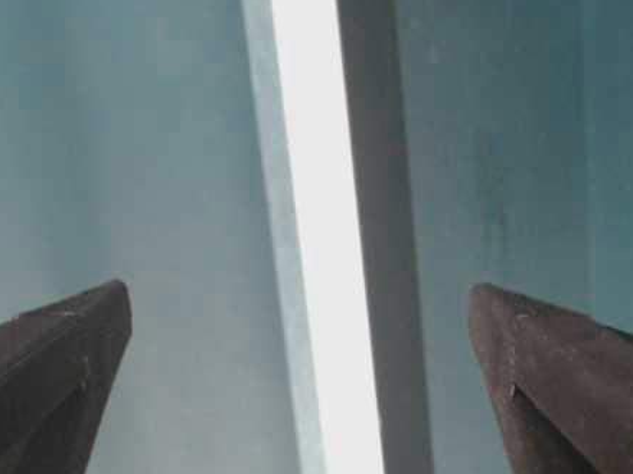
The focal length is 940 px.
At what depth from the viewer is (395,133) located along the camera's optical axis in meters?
0.27

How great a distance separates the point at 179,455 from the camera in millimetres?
290

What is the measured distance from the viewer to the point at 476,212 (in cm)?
27.2

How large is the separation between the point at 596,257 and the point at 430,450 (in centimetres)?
7.9

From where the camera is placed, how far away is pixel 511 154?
0.875ft

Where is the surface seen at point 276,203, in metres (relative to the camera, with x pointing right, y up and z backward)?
(-0.012, 0.010, -0.270)

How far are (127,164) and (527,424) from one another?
16.8 centimetres

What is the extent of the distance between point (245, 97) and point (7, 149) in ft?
0.23

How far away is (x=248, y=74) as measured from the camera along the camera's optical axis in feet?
0.85

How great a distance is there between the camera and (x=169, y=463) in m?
0.29

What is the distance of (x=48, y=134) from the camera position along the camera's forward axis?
264 mm

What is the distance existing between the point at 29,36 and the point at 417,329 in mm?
139

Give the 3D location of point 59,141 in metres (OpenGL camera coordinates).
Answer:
(-0.073, 0.027, -0.265)

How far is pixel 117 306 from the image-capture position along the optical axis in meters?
0.14

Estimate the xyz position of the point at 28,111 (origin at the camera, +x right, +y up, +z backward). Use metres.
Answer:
(-0.081, 0.035, -0.262)

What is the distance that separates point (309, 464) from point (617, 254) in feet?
0.37

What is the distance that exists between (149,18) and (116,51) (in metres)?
0.01

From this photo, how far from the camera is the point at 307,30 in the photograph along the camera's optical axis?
25.6cm
